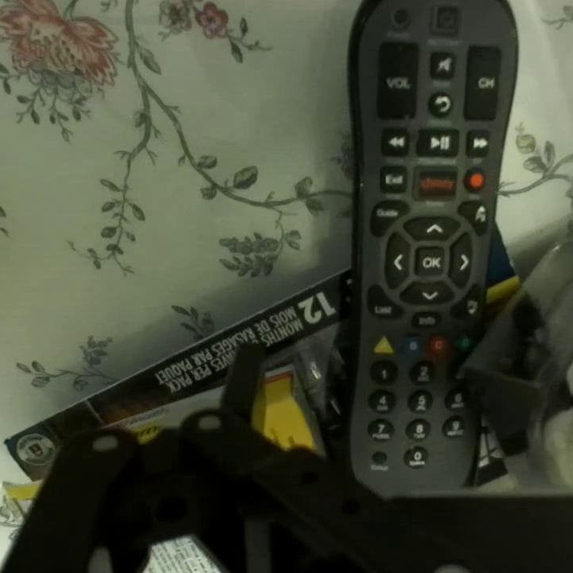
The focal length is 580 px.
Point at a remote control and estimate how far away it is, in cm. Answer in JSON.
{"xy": [433, 46], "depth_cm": 17.1}
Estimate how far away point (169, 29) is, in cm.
19.0
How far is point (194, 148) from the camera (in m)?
0.205
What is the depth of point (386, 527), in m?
0.079
